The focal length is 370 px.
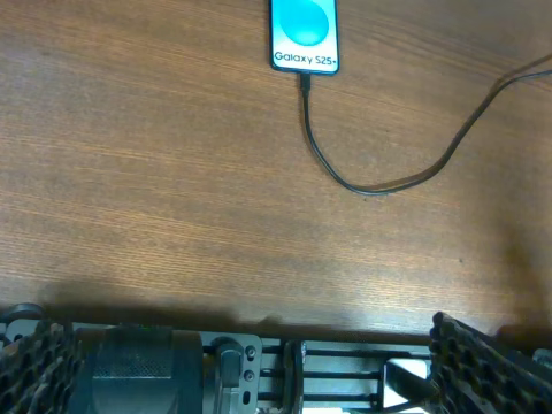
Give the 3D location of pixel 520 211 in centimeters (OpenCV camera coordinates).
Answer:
(29.7, 0.5, 46.6)

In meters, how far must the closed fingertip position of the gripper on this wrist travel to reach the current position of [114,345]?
0.12

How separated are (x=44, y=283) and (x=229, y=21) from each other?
1.005ft

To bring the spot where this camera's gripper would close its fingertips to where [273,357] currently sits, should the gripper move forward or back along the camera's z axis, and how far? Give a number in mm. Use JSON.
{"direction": "forward", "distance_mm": 242}

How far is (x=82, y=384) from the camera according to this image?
16.4 centimetres

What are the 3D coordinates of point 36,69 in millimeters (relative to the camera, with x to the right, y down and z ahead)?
(-215, -123, 322)

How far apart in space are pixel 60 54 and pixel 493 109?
19.23 inches

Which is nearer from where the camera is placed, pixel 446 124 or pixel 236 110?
pixel 236 110

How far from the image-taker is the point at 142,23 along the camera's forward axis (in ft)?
1.17

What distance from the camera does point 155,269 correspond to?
333mm

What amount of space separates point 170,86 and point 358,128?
7.93 inches

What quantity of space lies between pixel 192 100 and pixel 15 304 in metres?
0.24

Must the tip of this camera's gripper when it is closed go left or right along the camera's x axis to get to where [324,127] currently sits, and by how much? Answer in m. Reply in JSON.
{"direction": "right", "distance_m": 0.057}

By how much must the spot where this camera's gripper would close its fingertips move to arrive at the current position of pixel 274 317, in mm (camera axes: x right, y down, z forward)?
(3, 73, 265)

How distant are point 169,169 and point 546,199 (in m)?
0.46

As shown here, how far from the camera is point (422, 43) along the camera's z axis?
453 millimetres

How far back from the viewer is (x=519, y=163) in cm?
47.4

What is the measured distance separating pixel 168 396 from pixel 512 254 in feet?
1.43

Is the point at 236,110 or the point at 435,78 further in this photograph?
the point at 435,78

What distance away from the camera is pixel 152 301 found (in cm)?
32.9

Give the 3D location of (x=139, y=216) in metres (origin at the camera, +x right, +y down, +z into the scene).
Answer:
(-0.124, 0.009, 0.334)

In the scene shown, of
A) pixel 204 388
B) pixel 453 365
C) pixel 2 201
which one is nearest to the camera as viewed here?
pixel 453 365

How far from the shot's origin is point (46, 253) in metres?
0.31

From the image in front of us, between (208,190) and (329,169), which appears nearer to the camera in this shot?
(208,190)

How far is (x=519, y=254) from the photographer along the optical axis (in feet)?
1.50

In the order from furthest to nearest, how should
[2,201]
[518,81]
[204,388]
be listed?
[518,81] > [2,201] > [204,388]

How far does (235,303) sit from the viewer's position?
35.1cm
